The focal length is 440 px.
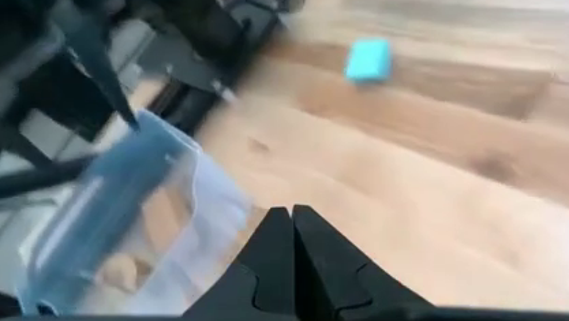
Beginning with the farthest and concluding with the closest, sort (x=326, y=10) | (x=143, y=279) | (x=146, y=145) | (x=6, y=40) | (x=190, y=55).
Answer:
(x=190, y=55) > (x=326, y=10) > (x=146, y=145) > (x=143, y=279) > (x=6, y=40)

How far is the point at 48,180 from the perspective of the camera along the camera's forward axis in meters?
0.383

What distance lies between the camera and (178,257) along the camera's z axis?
0.347 metres

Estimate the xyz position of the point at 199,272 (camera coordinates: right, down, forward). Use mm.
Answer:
(-71, 94, 367)

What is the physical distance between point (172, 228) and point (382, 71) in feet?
0.730

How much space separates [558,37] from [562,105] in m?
0.055

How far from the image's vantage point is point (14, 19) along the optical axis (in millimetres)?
256

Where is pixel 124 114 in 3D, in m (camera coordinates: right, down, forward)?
(-0.106, -0.031, 0.285)

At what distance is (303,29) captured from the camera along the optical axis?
1.514 feet

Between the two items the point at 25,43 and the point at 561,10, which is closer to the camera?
the point at 25,43

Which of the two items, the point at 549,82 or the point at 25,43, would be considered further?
the point at 549,82

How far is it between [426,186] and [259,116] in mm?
183

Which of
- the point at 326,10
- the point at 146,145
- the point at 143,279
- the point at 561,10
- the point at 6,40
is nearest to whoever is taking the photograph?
the point at 6,40

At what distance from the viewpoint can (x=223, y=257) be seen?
1.212 ft

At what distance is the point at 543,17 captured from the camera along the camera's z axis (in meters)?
0.321

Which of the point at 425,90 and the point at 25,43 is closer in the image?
the point at 25,43

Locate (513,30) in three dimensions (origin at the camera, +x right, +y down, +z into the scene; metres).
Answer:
(0.162, -0.092, 0.329)

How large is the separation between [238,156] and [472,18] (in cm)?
22.7

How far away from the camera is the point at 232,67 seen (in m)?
0.466

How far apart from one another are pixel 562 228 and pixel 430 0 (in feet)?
0.718

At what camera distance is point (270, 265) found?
7.4cm

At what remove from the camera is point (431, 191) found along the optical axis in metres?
0.302

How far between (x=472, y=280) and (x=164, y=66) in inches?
16.37
